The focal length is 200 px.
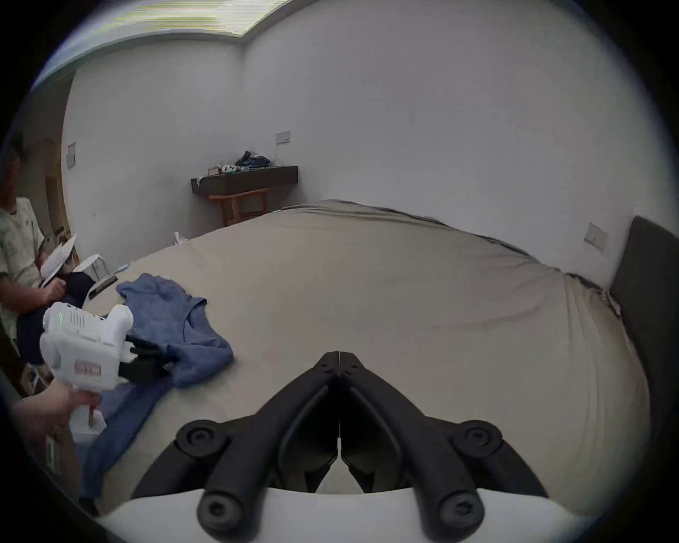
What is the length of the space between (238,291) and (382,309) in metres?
0.328

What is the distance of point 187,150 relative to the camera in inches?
52.49

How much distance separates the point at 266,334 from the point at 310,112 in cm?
149.8

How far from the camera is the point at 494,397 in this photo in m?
0.210

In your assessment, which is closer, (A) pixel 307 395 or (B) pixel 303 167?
(A) pixel 307 395

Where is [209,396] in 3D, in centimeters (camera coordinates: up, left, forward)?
(-17.9, 18.7, 21.4)

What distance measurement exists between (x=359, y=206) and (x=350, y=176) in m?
0.224

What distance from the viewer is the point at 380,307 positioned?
0.408 meters

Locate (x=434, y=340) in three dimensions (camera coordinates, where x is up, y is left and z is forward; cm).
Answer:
(-12.4, -17.2, 32.5)

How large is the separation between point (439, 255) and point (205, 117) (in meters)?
2.307

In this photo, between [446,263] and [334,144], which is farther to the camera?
[334,144]

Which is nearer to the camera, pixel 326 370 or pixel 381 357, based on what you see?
pixel 326 370

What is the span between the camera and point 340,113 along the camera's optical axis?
103.2 cm

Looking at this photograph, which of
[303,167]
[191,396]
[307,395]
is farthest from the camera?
[303,167]

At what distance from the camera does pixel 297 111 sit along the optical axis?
1191mm

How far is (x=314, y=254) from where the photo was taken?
0.613m

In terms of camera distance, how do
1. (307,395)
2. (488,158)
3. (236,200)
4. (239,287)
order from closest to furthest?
1. (307,395)
2. (239,287)
3. (488,158)
4. (236,200)

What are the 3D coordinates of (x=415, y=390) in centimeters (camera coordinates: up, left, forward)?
(-17.0, -11.0, 24.5)

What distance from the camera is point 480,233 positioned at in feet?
2.874

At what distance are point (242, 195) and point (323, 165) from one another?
586mm

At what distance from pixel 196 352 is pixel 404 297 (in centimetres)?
42.0

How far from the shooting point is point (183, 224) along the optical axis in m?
1.589

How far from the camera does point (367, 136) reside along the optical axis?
3.339 ft
